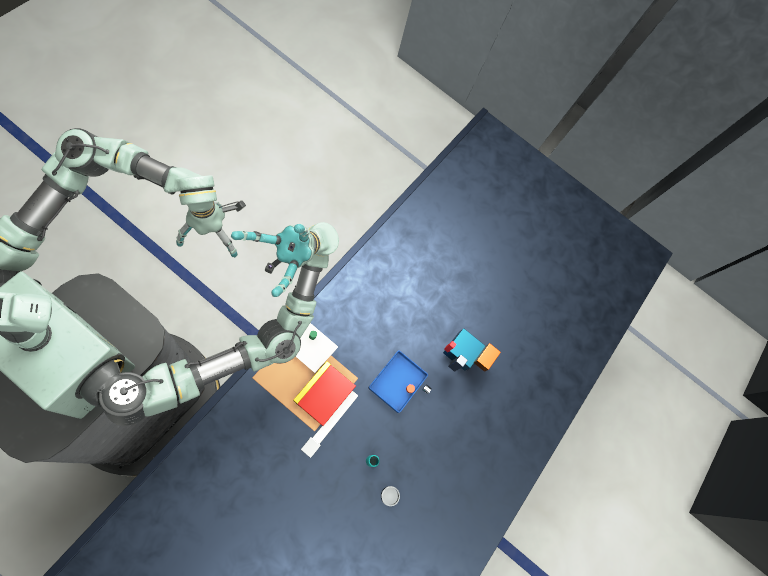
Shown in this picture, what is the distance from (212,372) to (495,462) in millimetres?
872

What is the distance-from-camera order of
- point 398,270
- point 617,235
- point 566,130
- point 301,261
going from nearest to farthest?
point 301,261, point 398,270, point 617,235, point 566,130

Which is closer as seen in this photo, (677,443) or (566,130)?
(677,443)

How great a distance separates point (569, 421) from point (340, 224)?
148.6cm

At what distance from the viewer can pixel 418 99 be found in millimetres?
2967

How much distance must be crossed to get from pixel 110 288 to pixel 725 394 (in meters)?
2.89

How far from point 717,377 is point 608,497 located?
3.044 feet

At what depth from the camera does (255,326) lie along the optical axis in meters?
2.37

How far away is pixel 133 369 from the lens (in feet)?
4.24

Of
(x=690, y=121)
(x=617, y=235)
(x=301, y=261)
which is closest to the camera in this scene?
(x=301, y=261)

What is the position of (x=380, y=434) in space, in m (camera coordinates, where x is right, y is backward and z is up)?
(-0.010, -1.506, -0.431)

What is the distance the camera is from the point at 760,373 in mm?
2692

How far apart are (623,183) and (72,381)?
260.0cm

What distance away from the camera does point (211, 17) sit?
2905mm

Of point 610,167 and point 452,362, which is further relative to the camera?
point 610,167

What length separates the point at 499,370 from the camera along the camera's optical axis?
5.366 feet

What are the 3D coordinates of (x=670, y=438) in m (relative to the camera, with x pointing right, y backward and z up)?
(1.424, -2.543, -0.748)

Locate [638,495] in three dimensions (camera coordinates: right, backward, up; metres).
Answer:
(1.203, -2.420, -0.981)

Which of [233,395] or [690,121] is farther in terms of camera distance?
[690,121]

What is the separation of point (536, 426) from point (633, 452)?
121.2 centimetres

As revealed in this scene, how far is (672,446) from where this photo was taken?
253.1 centimetres

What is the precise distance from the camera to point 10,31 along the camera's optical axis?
265.5cm

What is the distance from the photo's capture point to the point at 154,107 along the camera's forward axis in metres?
2.65
